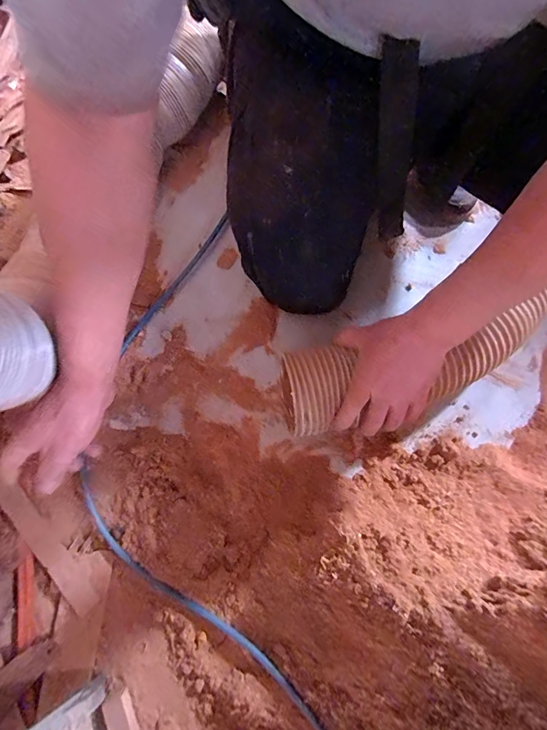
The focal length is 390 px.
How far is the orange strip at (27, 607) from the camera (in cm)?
44.7
